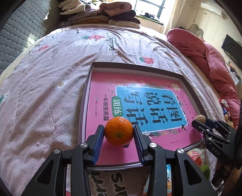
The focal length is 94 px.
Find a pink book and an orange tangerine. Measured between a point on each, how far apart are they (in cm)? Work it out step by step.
Pink book: at (106, 84), depth ≈ 21.1 cm
Orange tangerine: at (118, 131), depth ≈ 10.8 cm
Difference across the image ≈ 8.3 cm
Depth difference = 21.1 - 10.8 = 10.3 cm
Straight-line distance = √(difference across the image² + depth difference²) = √(8.3² + 10.3²) = 13.2 cm
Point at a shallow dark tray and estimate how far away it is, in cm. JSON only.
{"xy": [85, 96], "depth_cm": 16.1}
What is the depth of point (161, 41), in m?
0.548
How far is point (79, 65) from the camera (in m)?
0.232
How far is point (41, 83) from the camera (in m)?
0.174
